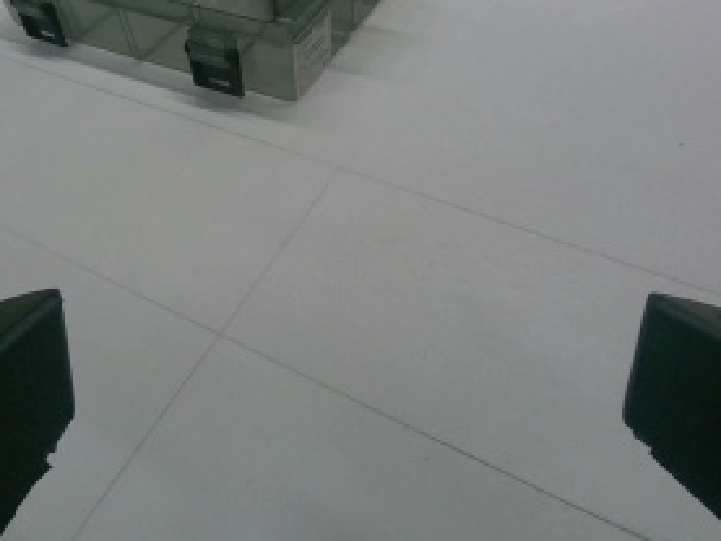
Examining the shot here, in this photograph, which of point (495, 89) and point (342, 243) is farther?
point (495, 89)

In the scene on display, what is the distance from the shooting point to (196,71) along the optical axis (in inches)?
10.35

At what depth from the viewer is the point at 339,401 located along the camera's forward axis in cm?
18.3

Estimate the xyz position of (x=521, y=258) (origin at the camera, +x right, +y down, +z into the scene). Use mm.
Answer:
(59, -4, 219)

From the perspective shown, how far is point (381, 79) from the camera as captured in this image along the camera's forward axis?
11.14 inches

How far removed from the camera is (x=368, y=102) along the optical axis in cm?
27.2

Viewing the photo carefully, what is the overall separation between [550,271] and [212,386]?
5.06 inches

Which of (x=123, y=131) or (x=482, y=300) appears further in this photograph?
(x=123, y=131)

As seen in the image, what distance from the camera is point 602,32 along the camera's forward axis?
1.004 ft

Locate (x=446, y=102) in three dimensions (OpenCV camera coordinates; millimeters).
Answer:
(39, -78, 272)

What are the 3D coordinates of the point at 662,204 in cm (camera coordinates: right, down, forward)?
(11.7, -2.6, 23.6)

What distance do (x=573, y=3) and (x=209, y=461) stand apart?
30.1 centimetres

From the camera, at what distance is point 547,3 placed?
0.32m

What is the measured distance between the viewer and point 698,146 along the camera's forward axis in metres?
0.26

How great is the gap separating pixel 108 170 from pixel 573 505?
0.22 metres

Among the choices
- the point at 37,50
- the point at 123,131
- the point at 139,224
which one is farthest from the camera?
the point at 37,50

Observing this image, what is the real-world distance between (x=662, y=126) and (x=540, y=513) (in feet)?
0.60

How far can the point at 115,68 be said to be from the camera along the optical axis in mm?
288

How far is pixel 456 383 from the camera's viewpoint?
18.9cm

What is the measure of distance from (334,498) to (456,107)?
184mm

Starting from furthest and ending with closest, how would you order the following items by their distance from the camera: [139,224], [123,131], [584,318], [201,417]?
1. [123,131]
2. [139,224]
3. [584,318]
4. [201,417]

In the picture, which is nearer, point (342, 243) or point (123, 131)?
point (342, 243)

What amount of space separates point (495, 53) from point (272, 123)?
12.0cm
